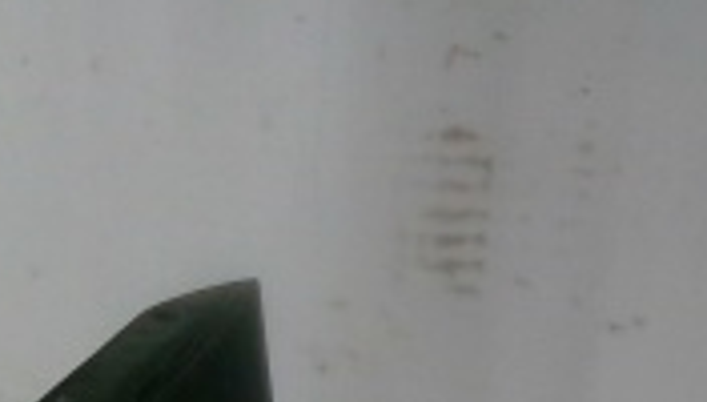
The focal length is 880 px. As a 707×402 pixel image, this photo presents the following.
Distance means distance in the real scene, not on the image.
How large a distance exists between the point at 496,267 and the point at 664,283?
0.071m

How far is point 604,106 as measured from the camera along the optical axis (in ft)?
1.126

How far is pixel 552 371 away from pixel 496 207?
7.5 cm

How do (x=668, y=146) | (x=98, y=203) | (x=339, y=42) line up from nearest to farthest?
(x=668, y=146) → (x=339, y=42) → (x=98, y=203)

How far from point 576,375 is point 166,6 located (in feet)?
0.778

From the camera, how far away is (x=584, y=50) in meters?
0.344

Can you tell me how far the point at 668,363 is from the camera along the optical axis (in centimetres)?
34.3

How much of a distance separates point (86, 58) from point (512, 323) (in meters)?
0.222

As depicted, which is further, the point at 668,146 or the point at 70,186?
the point at 70,186

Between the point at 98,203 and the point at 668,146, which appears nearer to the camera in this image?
the point at 668,146

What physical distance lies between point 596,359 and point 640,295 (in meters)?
0.034

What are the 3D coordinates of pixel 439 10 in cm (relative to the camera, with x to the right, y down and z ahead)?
(3.7, -7.8, 36.3)

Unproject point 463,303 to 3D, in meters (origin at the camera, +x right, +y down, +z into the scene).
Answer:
(0.048, 0.044, 0.373)

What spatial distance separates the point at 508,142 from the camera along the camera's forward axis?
1.176ft

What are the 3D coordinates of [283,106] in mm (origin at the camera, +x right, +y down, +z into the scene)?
(-28, -40, 391)

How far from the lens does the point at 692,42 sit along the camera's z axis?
329 mm

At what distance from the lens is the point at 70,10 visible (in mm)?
422

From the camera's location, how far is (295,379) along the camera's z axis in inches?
16.03

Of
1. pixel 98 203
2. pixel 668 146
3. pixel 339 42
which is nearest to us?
pixel 668 146

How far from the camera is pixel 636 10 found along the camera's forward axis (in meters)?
0.336

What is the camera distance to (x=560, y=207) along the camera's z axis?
353 millimetres

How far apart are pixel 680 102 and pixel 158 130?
0.748ft

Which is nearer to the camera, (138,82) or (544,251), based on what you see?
(544,251)
